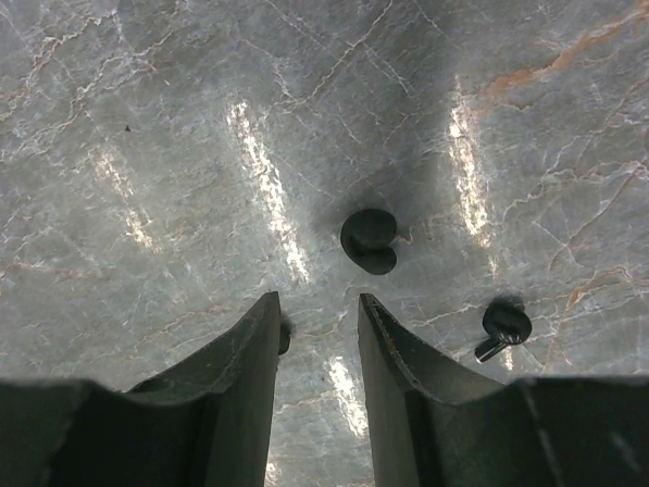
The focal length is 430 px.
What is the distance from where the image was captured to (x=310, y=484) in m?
0.250

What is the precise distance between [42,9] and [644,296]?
0.249 metres

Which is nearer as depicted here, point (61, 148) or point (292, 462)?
point (61, 148)

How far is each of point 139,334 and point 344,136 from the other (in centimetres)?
14.7

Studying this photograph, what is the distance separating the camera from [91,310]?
0.215 meters

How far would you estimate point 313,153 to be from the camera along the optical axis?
0.523 ft

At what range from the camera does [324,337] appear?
0.198m

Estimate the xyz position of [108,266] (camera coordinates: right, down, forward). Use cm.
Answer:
(-10.3, 1.1, 20.0)

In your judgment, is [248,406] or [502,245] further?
[502,245]

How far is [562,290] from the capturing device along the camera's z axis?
0.550 feet

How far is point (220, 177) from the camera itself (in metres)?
0.170

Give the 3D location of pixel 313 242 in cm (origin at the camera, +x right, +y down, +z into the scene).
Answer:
(-0.5, 0.0, 17.6)

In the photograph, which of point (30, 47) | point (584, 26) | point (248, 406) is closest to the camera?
point (248, 406)

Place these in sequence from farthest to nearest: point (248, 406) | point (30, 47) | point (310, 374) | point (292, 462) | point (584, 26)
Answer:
point (292, 462)
point (310, 374)
point (30, 47)
point (584, 26)
point (248, 406)

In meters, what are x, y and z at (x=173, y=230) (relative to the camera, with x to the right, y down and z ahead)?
(-0.066, -0.005, 0.185)

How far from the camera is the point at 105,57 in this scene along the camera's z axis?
15.5 centimetres

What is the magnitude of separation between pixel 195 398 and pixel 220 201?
0.121 metres

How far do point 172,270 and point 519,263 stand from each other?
149mm

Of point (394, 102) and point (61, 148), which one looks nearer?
point (394, 102)

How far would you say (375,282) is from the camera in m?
0.180

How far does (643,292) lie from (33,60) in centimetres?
25.1

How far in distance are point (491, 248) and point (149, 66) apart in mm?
146

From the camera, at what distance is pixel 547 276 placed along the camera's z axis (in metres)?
0.166
